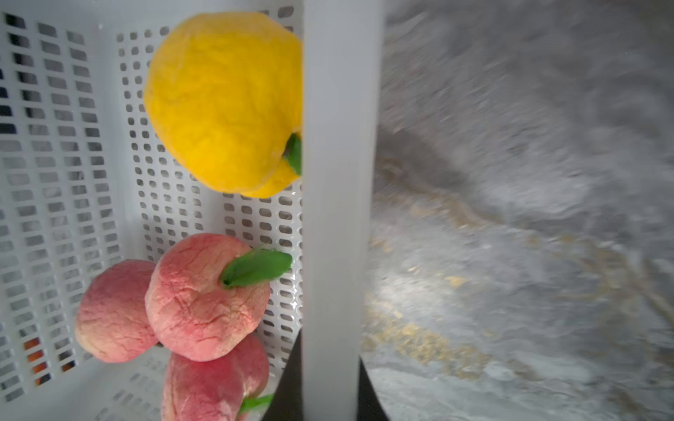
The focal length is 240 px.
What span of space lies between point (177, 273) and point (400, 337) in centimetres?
15.2

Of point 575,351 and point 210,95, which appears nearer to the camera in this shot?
point 210,95

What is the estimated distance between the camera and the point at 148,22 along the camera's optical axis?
6.46 inches

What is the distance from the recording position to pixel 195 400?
5.32 inches

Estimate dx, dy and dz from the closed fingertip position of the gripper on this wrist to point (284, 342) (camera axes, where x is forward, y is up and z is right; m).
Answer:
(0.088, -0.048, -0.033)

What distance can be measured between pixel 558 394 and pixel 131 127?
13.58 inches

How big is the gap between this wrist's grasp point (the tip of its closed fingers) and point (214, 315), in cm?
7.3

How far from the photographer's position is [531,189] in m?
0.131

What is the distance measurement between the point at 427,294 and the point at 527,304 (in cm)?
5.6

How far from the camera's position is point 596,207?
0.124 meters

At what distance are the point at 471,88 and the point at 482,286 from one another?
4.35 inches

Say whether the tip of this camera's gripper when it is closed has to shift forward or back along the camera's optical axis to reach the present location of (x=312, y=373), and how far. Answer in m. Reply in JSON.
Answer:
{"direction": "back", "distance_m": 0.042}

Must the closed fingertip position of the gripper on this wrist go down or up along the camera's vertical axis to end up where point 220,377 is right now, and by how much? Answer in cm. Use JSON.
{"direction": "down", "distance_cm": 4.5}

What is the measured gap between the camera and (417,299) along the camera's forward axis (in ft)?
0.528

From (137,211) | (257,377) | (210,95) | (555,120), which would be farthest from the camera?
(137,211)

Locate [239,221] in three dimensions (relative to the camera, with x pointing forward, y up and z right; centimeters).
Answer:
(17.5, -1.1, -6.4)

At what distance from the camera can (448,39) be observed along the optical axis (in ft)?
0.419

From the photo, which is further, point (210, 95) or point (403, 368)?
point (403, 368)

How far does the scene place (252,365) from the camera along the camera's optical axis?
0.159 m

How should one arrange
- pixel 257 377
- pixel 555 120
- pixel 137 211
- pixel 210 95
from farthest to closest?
pixel 137 211, pixel 257 377, pixel 555 120, pixel 210 95

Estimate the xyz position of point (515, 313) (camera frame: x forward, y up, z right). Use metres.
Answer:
(0.145, -0.062, 0.117)

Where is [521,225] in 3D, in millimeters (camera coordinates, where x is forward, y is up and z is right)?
(135, -10, 112)

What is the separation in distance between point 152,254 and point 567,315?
0.302 m

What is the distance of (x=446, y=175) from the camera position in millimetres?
141

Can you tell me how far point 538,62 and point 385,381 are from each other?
21.2 cm

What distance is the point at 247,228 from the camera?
0.572ft

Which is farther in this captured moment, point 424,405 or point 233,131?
point 424,405
